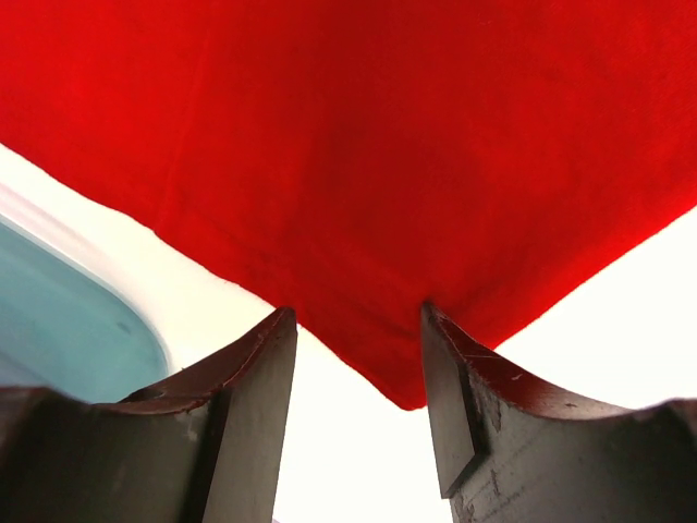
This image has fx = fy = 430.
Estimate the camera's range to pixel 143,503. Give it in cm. 5.3 centimeters
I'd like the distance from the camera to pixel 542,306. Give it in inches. 5.0 inches
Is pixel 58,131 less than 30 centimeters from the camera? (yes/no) yes
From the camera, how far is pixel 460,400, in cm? 8.8 centimeters
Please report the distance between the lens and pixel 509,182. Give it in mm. 112 millimeters
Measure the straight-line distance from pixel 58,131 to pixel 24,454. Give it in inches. 6.3 inches
